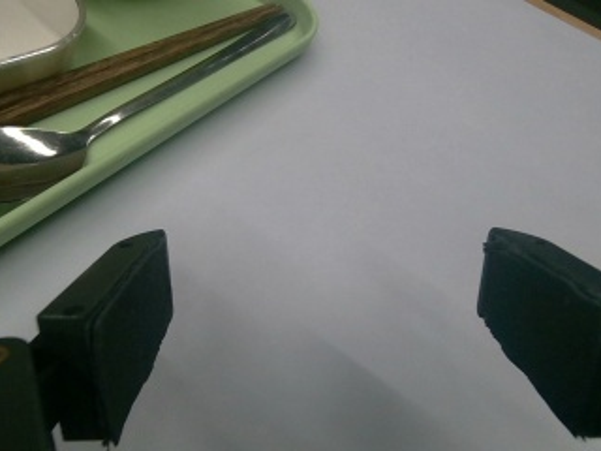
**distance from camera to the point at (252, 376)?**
approximately 4.4 in

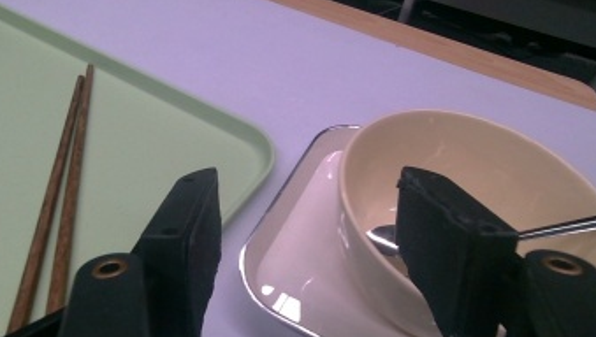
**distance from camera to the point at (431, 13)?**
approximately 75.0 in

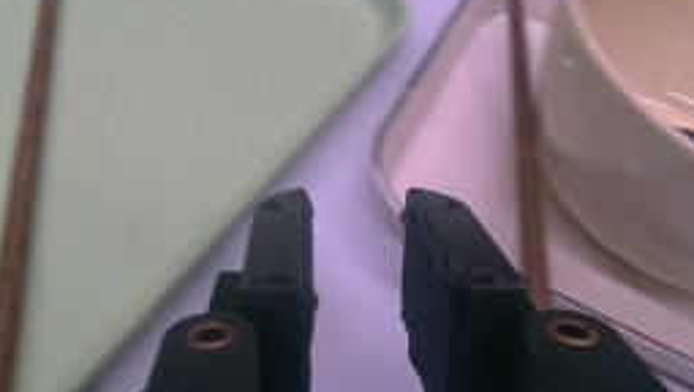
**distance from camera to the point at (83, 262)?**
approximately 6.3 in

